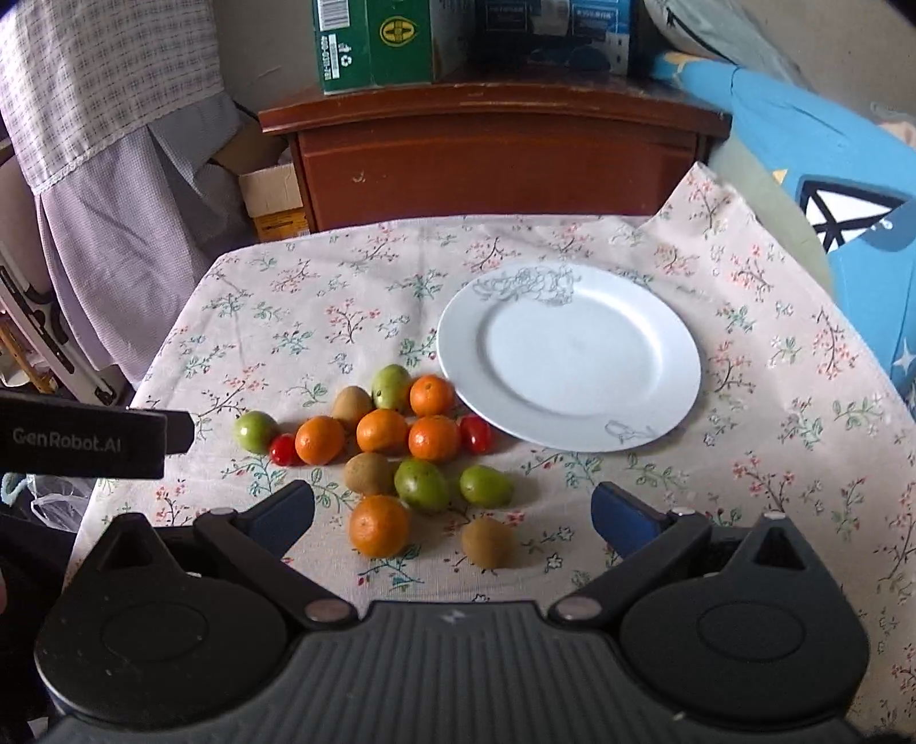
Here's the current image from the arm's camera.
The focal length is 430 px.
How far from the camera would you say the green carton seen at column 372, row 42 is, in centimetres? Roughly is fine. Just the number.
29
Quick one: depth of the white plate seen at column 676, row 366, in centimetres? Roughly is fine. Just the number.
29
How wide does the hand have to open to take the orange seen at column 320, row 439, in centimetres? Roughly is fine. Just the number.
3
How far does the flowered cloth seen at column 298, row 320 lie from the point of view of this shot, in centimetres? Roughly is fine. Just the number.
36
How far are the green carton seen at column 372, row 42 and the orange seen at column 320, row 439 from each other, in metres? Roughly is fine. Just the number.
0.34
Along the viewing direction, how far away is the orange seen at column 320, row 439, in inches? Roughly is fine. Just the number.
10
